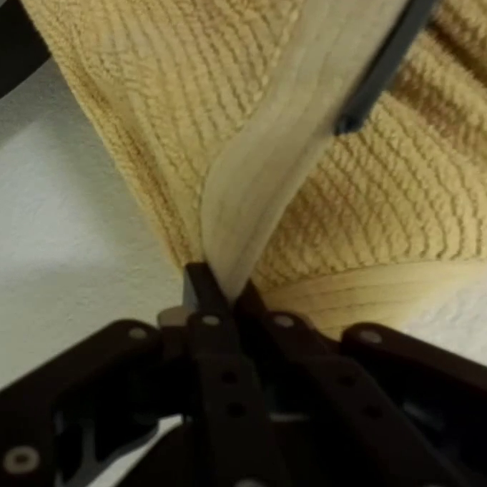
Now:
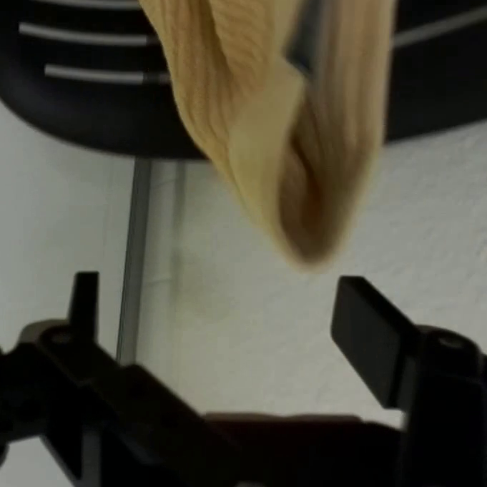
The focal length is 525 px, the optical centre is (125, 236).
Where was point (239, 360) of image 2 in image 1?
[19, 291]
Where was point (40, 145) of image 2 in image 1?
out of view
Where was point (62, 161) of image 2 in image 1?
out of view
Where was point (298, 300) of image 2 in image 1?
[42, 224]
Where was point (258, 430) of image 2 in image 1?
on the gripper
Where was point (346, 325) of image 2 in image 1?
on the gripper
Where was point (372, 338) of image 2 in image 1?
on the gripper
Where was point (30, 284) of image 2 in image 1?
out of view
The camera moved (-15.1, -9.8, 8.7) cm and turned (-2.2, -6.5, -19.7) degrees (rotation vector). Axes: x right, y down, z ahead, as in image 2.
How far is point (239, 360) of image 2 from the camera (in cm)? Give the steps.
Match in image 1: (19, 291)
Lens distortion: small
Without the rotation = (19, 291) rotated by (2.2, 6.5, 19.7) degrees = (70, 242)
Parallax in x = 70 - 239 = -169 px
Pixels from centre = 70 - 125 = -55 px
Depth = (focal length · move right - pixels from centre · move ahead) / parallax = (525 · (-15.1) - (-55) · 8.7) / (-169) = (-7927.5 - (-478.5)) / (-169) = -7449 / (-169) = 44.1 cm
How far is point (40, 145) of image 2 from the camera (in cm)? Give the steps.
Match in image 1: out of view, so can't triangulate
Estimated depth ≈ 77.9 cm
